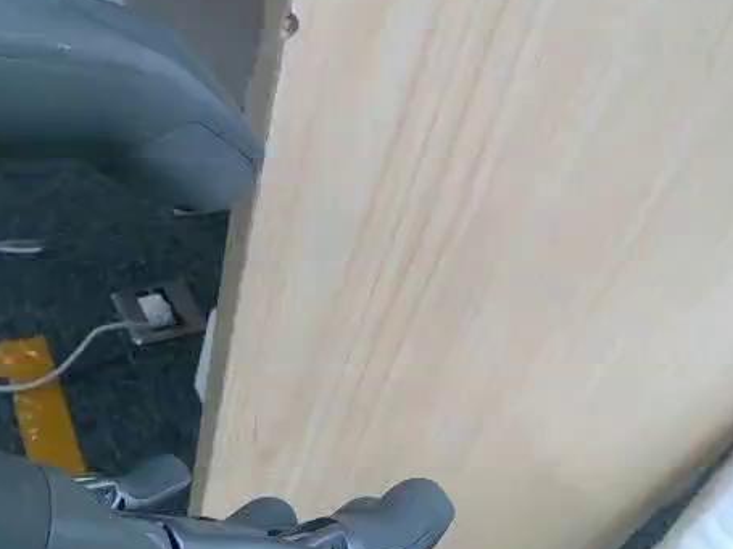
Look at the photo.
Query: Checking: how far is point (487, 211) from my camera right now? Reply in plain English.
Result: It's 27.9 cm away.
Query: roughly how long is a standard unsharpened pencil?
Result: It's about 19 cm long.
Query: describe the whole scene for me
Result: A light wood-grain board fills most of the frame, with grey robotic fingers along the bottom edge and a smooth grey-blue part at the upper left. Past the board's left edge there's a dark floor with a plugged-in cable and a strip of yellow-orange tape. Something white shows in the lower right corner.
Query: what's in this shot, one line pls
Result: A close, tilted view of a pale wooden surface with grey robot fingers at the bottom and a dark floor on the left.
Query: Tell me the distance from the viewpoint to point (405, 86). Reply in plain English.
Result: Close to 21.5 cm.
Query: Looking at this photo, would you say point (364, 39) is nearer to the camera than the worktop located at (548, 248)? (yes/no)
Result: yes
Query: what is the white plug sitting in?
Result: a socket in the floor
Query: Relative to the camera, is point (116, 322) nearer than point (535, 65)? (yes/no)
Result: no
